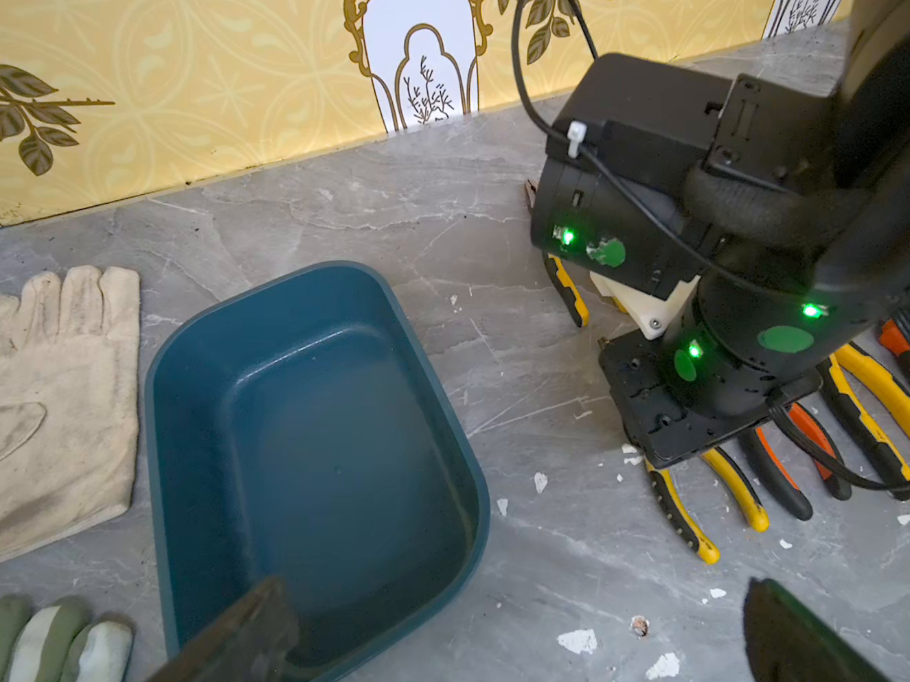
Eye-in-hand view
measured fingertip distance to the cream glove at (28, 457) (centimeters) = 43
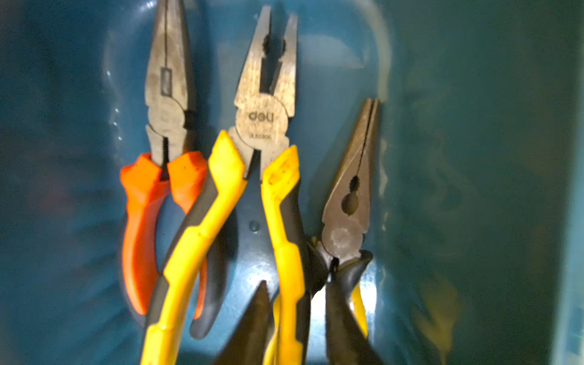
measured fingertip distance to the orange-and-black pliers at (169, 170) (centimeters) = 8
